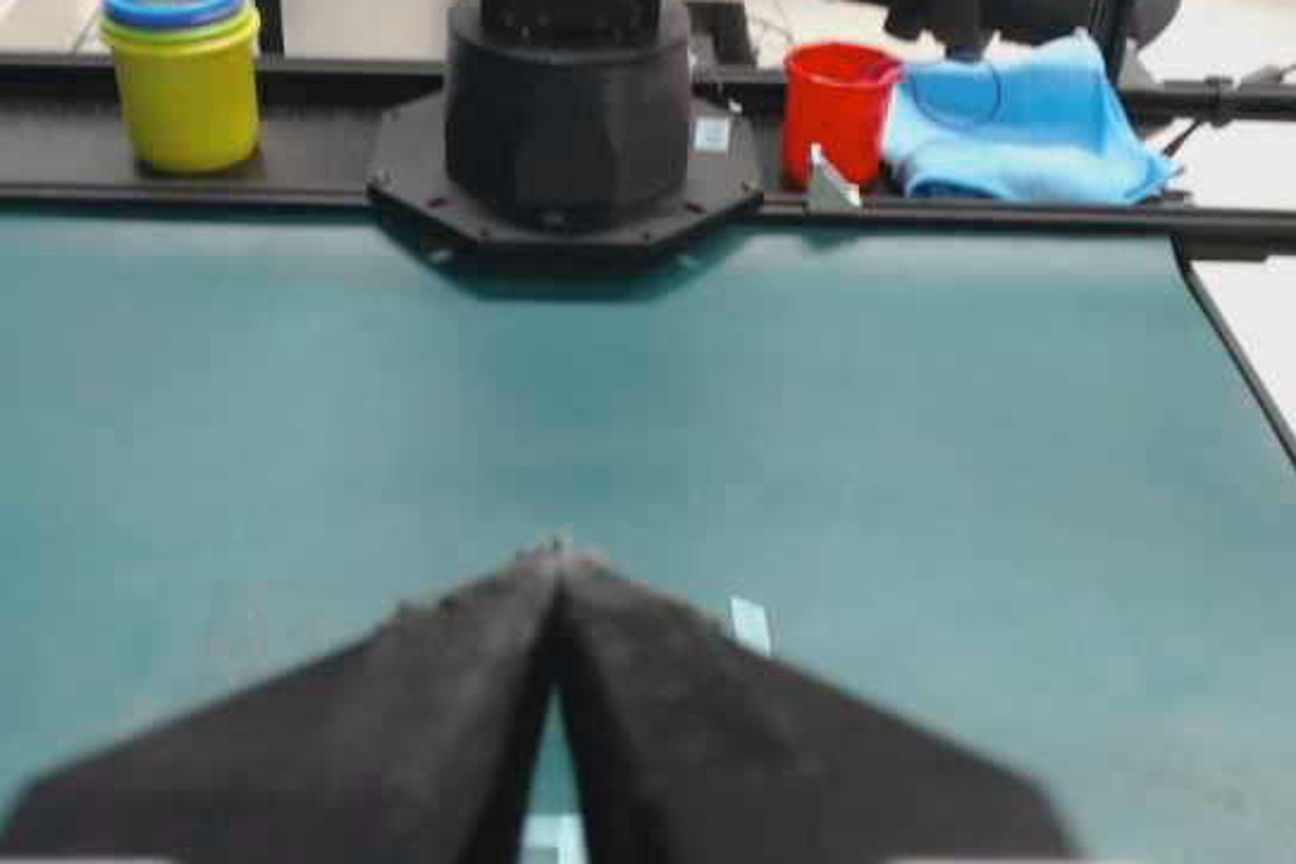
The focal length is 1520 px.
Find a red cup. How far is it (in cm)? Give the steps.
Location: (841, 110)
Edges: (786, 113), (886, 117)
Span in pixels = √((886 − 786)² + (117 − 113)²) = 100 px
Real span ≈ 5.5 cm
Distance = focal length × real span / span in pixels = 1520 × 5.5 / 100 = 83.6 cm
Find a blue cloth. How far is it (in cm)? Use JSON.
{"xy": [1015, 125], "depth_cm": 89.7}
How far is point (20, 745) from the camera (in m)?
0.498
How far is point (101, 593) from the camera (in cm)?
56.3
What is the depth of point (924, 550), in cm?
59.3
